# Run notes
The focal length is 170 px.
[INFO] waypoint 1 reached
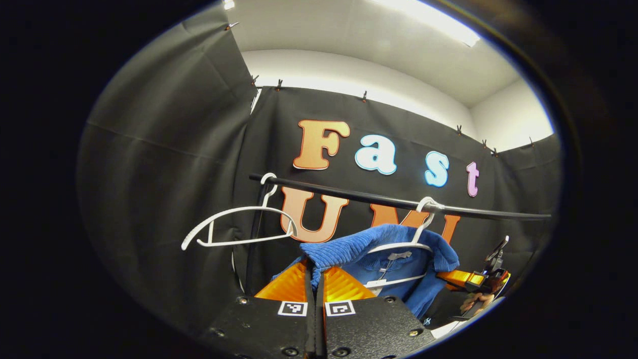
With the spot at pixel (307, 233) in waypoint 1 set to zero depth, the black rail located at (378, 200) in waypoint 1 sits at -18.5 inches.
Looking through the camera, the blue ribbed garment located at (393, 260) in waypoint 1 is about 8.6 inches away.
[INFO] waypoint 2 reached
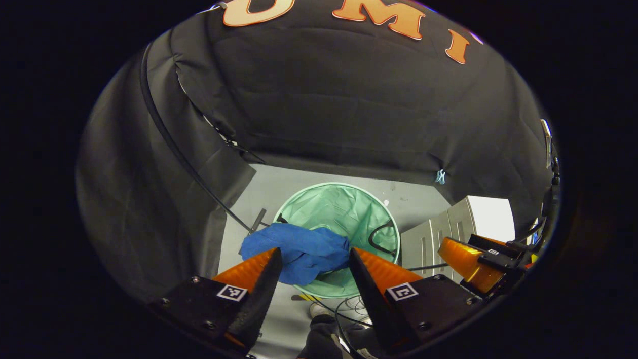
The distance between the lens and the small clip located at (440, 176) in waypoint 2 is 36.0 inches.
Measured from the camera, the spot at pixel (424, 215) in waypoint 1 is 27.9 inches away.
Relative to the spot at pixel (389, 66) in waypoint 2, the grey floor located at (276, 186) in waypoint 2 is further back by 21.8 inches.
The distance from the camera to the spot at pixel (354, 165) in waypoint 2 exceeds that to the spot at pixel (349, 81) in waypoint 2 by 18.9 inches.
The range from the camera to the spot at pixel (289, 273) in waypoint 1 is 4.1 inches.
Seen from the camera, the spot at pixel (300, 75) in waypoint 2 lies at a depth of 21.1 inches.
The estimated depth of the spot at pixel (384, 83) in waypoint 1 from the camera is 40.1 inches.
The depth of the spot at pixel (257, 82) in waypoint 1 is 36.8 inches.
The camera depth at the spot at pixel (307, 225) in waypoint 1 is 29.5 inches.
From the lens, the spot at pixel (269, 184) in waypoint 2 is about 40.2 inches away.
